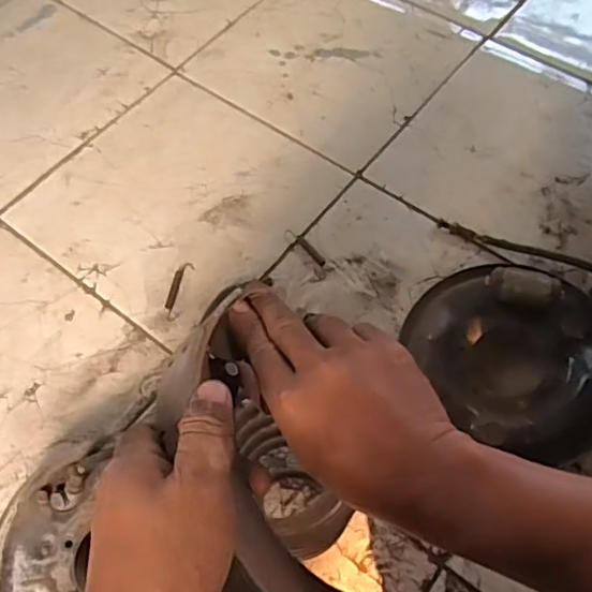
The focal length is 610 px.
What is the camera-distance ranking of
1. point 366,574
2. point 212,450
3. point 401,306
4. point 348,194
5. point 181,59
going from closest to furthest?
point 212,450 < point 366,574 < point 401,306 < point 348,194 < point 181,59

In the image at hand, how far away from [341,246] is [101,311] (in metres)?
0.361

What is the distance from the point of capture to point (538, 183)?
943mm

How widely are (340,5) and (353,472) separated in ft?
3.453

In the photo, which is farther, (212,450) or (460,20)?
(460,20)

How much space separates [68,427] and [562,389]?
62.9cm

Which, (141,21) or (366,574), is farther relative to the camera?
(141,21)

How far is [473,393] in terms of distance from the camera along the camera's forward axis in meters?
0.754

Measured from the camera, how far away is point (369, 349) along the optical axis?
323mm

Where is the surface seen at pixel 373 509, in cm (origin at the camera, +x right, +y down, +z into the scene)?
(3.8, 10.6, 30.3)

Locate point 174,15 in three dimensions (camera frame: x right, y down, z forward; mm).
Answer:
(-227, -523, 1143)

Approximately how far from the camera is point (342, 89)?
105.4cm

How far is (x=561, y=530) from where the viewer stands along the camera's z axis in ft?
0.924

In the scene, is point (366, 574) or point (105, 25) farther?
point (105, 25)

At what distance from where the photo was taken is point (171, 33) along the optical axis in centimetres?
111.8

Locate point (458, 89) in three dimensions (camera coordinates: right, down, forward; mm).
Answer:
(278, -353, 1049)

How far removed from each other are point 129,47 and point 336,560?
91.2 cm

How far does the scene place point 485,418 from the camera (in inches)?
28.86

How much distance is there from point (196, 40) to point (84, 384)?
656mm

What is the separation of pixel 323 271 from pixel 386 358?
57.3 cm

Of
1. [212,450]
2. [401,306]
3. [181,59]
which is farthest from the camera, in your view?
[181,59]

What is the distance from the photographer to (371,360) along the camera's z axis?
319 mm

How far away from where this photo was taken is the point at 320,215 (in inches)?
36.86
